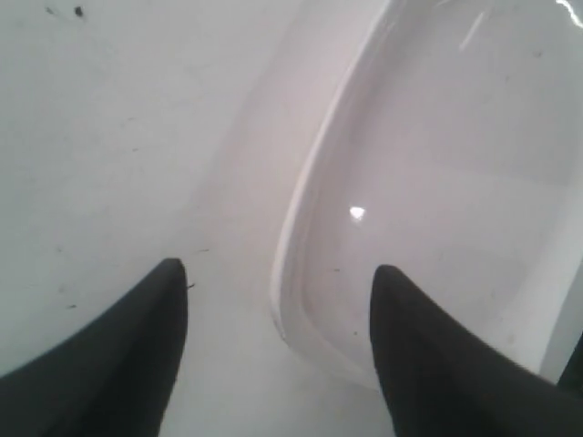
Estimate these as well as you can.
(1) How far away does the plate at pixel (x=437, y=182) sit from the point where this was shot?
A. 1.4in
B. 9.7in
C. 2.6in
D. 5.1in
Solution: B
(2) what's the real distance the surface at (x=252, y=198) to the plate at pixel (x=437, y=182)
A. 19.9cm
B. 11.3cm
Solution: B
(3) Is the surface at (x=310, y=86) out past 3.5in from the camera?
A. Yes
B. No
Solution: A
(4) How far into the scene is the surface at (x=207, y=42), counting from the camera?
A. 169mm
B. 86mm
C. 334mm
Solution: A
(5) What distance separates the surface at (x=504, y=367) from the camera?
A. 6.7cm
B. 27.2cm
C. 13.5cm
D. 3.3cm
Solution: A
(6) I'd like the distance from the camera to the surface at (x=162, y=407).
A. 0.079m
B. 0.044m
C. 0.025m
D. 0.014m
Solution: A
